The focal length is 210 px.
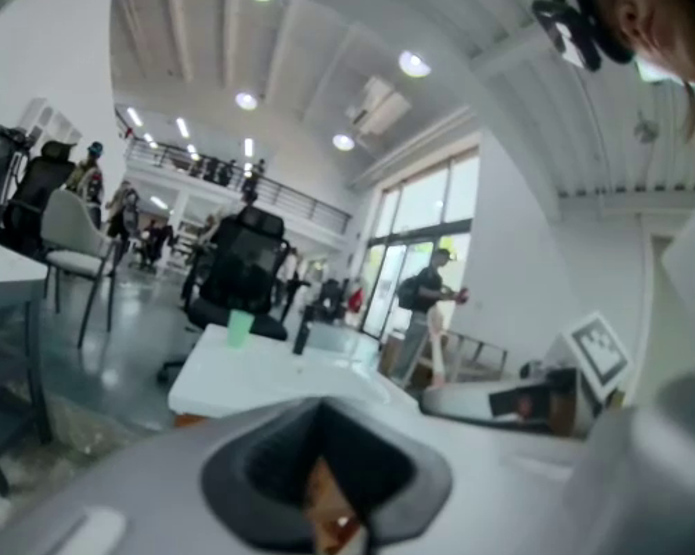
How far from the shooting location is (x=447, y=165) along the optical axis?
4.280m

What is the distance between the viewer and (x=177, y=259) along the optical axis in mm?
4462

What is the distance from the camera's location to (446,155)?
4218 millimetres

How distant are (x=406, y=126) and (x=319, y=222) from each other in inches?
145.01

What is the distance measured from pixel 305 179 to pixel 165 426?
6848mm

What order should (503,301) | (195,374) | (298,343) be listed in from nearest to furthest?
(195,374) → (298,343) → (503,301)

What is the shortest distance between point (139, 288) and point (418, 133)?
6040 millimetres

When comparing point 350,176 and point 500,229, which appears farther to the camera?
point 350,176

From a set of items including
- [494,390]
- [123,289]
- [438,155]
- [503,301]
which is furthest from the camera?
[438,155]

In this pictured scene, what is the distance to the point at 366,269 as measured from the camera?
595.6 centimetres

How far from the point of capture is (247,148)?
5.423m

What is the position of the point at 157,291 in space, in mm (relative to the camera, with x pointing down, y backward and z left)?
(154, -2239, 2670)

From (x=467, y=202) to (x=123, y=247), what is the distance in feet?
19.660

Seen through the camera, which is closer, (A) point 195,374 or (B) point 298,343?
(A) point 195,374

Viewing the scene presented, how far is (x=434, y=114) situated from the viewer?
13.320 ft

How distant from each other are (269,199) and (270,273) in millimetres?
5343

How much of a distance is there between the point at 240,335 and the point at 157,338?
1259 mm

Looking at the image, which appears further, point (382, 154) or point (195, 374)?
point (382, 154)

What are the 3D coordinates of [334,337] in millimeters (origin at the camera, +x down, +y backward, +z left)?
(1134, -3866, 236)

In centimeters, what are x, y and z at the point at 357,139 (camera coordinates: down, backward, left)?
(-377.2, -523.0, -36.4)

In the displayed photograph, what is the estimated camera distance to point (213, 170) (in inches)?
197.45

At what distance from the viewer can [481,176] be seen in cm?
315.2

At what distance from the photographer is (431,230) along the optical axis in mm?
4184
